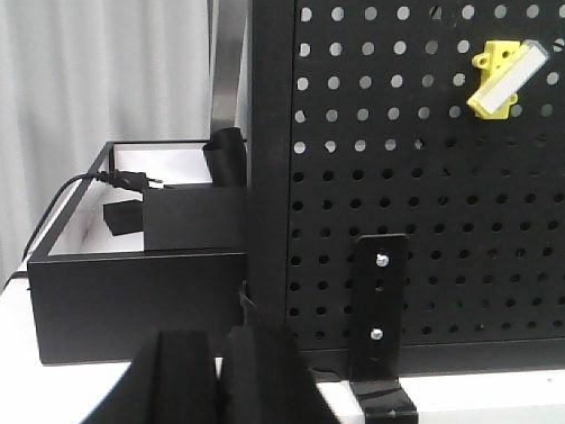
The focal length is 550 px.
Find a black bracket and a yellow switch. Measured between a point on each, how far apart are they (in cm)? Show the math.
Black bracket: pixel (383, 327), depth: about 32.2 cm
Yellow switch: pixel (506, 71), depth: about 26.9 cm
Difference across the image: about 14.0 cm
Depth difference = 32.2 - 26.9 = 5.3 cm
Total distance = sqrt(difference across the image^2 + depth difference^2) = sqrt(14.0^2 + 5.3^2) = 15.0 cm
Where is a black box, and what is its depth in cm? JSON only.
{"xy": [143, 285], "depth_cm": 34.2}
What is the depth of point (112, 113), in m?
1.005
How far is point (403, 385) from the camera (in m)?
0.335
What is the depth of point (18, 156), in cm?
98.8
